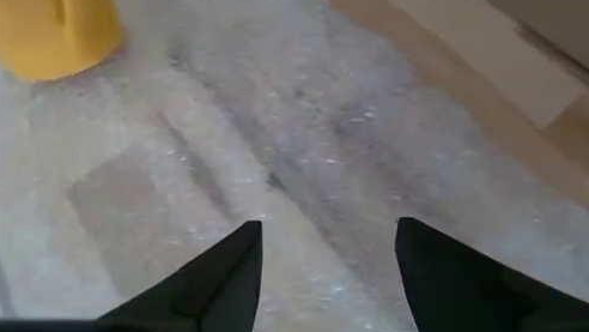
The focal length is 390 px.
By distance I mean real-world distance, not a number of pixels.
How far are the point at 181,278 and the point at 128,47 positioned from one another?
0.228m

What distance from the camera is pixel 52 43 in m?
0.210

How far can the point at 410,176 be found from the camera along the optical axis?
0.648 ft

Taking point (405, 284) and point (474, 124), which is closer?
point (405, 284)

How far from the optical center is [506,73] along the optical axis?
0.219 meters

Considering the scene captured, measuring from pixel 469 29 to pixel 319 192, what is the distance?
0.139 m

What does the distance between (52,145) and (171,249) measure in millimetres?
102

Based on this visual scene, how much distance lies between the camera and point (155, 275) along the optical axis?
0.188 meters

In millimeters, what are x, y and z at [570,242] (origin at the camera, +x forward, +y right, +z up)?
(177, 129, -36)

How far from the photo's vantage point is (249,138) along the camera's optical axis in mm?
216

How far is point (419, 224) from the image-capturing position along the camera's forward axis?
0.095m

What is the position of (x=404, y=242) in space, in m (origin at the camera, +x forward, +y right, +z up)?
(0.099, 0.028, -0.020)

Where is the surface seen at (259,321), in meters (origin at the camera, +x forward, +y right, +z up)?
(0.174, -0.016, -0.070)

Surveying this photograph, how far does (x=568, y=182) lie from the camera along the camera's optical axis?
189 millimetres

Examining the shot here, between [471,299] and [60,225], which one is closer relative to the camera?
[471,299]

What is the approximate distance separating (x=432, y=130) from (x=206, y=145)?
123 mm

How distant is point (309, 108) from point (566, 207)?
139 mm

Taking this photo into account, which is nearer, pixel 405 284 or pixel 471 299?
pixel 471 299

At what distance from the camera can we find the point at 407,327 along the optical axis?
16.8cm

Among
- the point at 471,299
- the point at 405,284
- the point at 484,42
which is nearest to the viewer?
the point at 471,299

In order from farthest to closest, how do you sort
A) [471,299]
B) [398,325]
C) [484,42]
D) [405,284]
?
[484,42], [398,325], [405,284], [471,299]

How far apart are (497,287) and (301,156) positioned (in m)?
0.149

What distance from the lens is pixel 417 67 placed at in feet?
0.741
